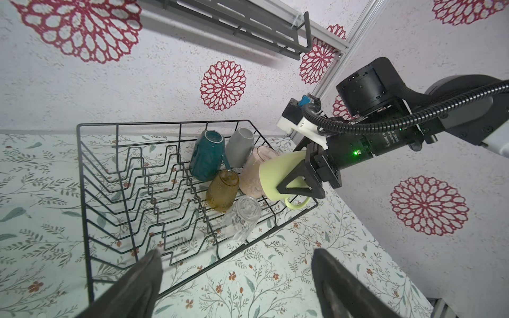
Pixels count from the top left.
Work out how far the gripper fingertips are from the teal mug near (209, 155). Round it. approx. 34 centimetres
What lateral offset do the fingertips have to make up to be aligned with the amber tumbler near (223, 188)? Round it. left 4 centimetres
left or right of the jaws: the rack near (145, 210) left
10 centimetres forward along the gripper axis — would that still leave it short of the amber tumbler near (223, 188)? True or false? true
How far should I advance the hand so its fingertips are level with the rack near (145, 210)? Round it. approx. 23 centimetres
